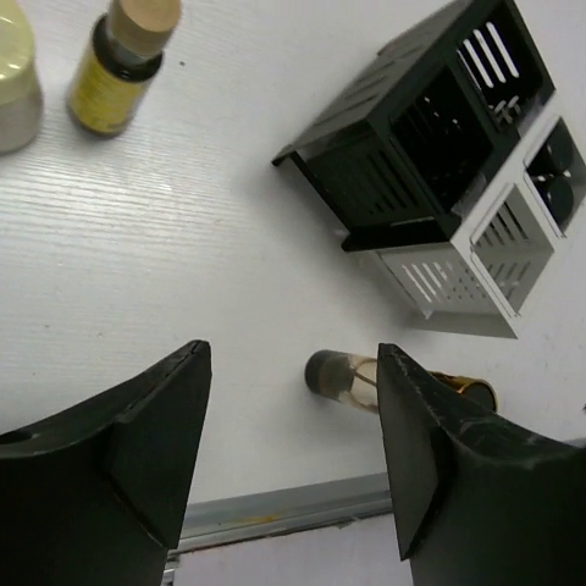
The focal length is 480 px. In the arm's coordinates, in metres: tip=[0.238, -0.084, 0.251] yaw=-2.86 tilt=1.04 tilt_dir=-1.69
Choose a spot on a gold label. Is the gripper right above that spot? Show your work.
Gold label: at (103, 100)
Where the gripper would land: (123, 328)
Error right in the picture ~ -0.029 m
Error up in the picture ~ 0.136 m
Picture right, in the arm's axes = (cos(yaw), sin(yaw)) = (cos(-2.86), sin(-2.86)) = (-0.961, -0.278)
Picture up, in the arm's axes = (-sin(yaw), cos(yaw)) = (0.278, -0.961)
Move = error right * picture right + error up * picture up = -0.029 * (-0.961, -0.278) + 0.136 * (0.278, -0.961) = (0.066, -0.123) m
New position = tip + move = (0.238, -0.084) + (0.066, -0.123) = (0.304, -0.207) m
Length of the move = sqrt(0.066**2 + (-0.123)**2) = 0.140 m
Lined up (within 0.02 m)? 0.140 >= 0.02, so no
